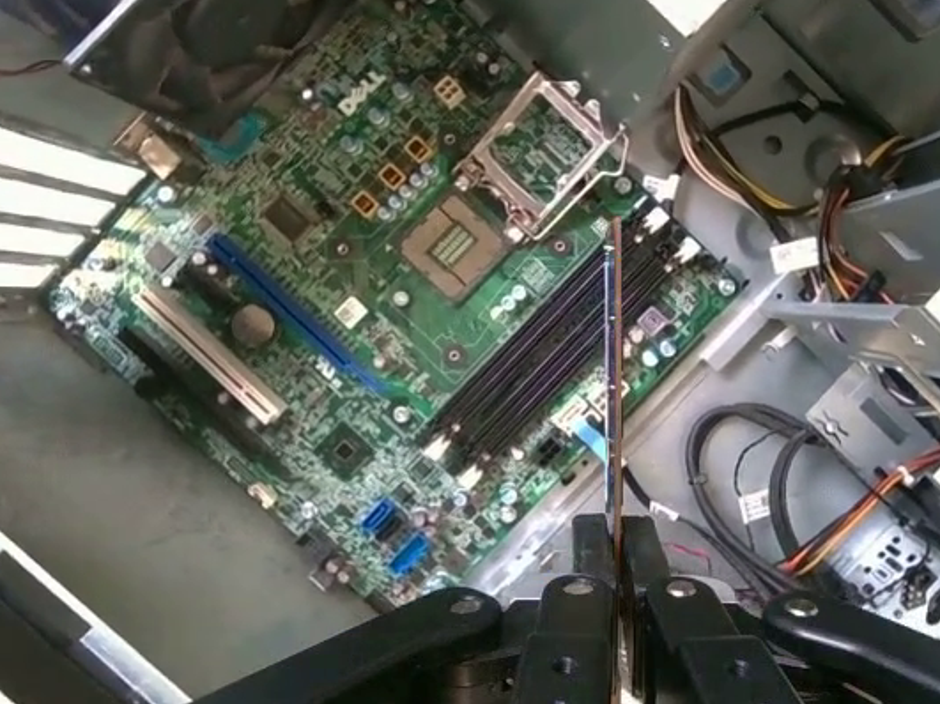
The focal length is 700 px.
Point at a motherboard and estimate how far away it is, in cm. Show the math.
Location: (358, 306)
Edges: (225, 469), (590, 108)
Apparent size = √((590 − 225)² + (469 − 108)²) = 513 px
True size ≈ 24.9 cm
Distance from the camera = focal length × true size / apparent size = 700 × 24.9 / 513 = 34.0 cm
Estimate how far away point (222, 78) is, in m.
0.260
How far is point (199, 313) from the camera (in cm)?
34.0
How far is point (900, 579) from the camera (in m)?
0.343
